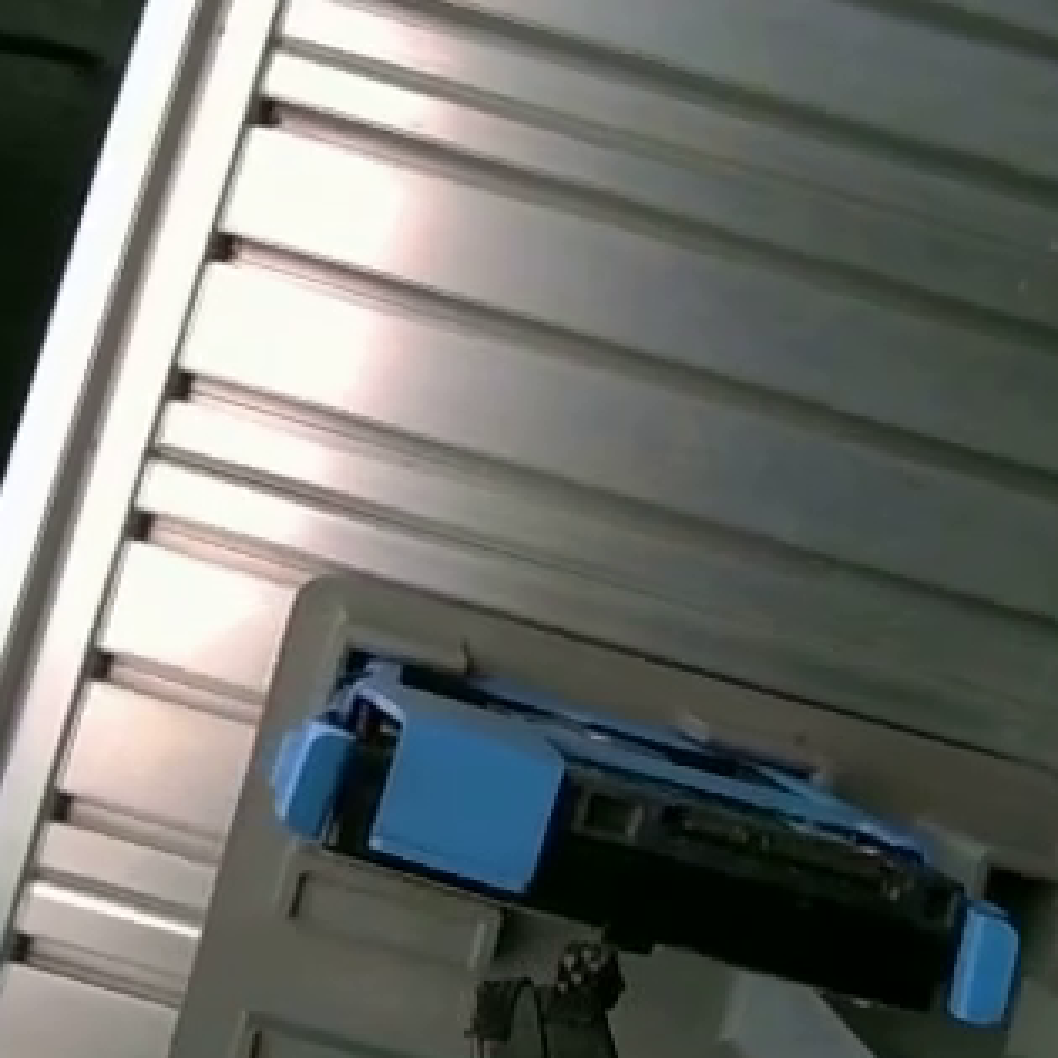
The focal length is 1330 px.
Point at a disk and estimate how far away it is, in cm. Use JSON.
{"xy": [656, 814], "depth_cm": 20.9}
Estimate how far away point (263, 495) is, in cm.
36.3
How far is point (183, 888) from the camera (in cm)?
35.7
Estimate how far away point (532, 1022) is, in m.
0.16
